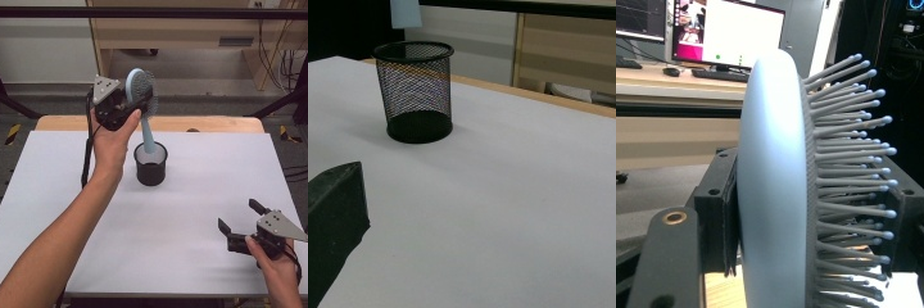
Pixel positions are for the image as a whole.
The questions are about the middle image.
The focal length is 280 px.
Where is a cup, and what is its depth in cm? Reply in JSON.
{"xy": [415, 90], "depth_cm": 29.4}
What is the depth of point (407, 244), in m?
0.203
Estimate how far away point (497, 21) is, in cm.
145.6
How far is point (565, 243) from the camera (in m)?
0.206
